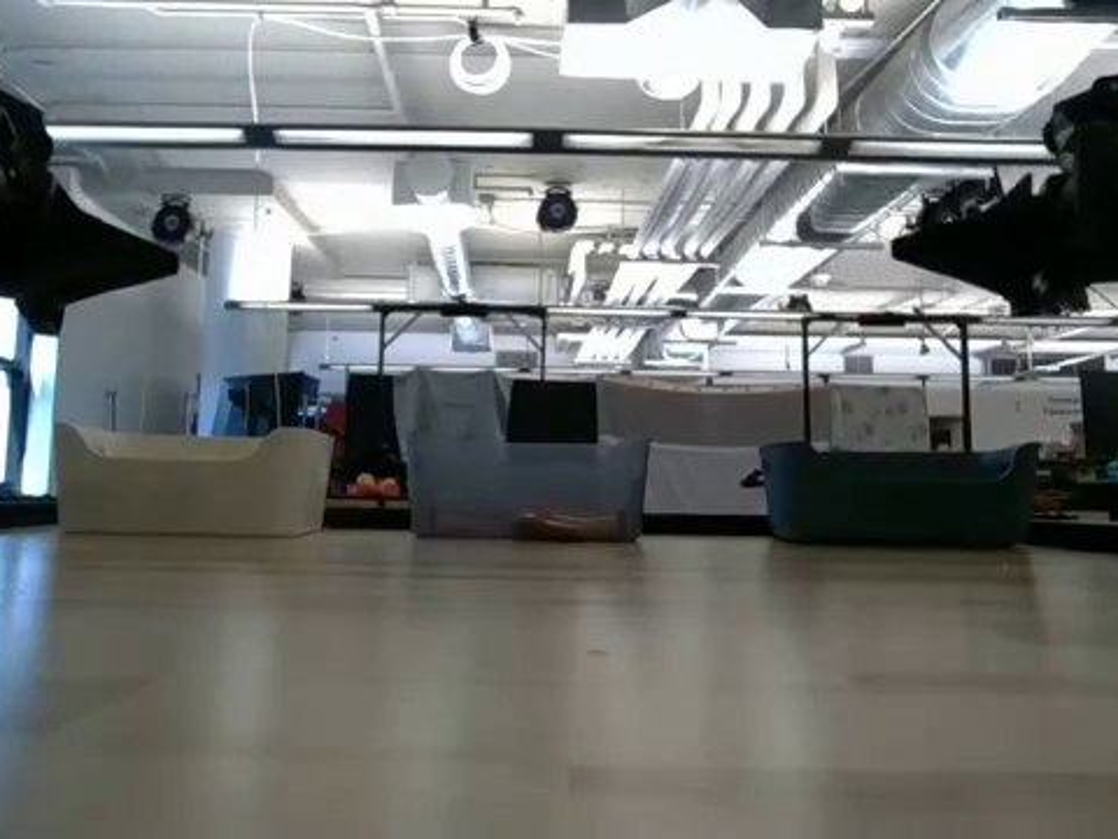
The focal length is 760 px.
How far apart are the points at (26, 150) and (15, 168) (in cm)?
1.3
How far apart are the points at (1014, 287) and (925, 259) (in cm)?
5.4
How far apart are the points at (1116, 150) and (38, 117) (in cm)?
57.4
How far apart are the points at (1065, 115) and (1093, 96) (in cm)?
2.1
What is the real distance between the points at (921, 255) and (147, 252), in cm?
46.9
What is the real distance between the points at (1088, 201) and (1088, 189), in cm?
0.6
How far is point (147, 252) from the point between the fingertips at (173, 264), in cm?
1.6
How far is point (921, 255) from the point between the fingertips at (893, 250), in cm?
1.9
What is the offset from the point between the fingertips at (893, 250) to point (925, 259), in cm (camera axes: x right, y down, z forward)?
1.2, 0.9, -1.7
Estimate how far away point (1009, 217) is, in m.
0.44
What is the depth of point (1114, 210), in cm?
36.1
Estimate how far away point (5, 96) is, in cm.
42.7
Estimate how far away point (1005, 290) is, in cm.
46.5
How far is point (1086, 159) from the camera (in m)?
0.37
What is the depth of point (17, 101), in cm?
42.9
